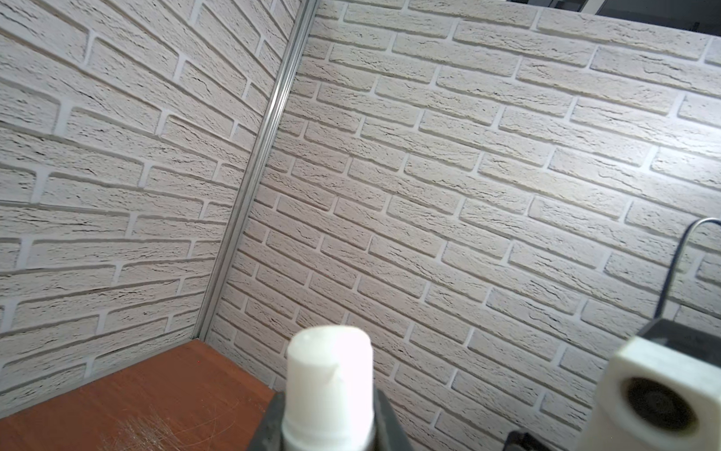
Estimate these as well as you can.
Relative to the camera, pixel 80,84 sits at a depth of 37.6 cm.
Relative to the camera, pixel 611,419 sits at a depth of 13.9 cm.
Relative to the camera, the stick at pixel 328,389 sits at a depth of 7.0 cm.
Relative to the camera, pixel 548,72 sits at a depth of 63.2 cm.
Relative to the camera, pixel 115,41 sits at a depth of 39.7 cm.
Relative to the camera, pixel 153,79 sits at a depth of 46.4 cm.
Between pixel 199,355 and pixel 92,205, the one that lies farther from the camera is pixel 199,355.
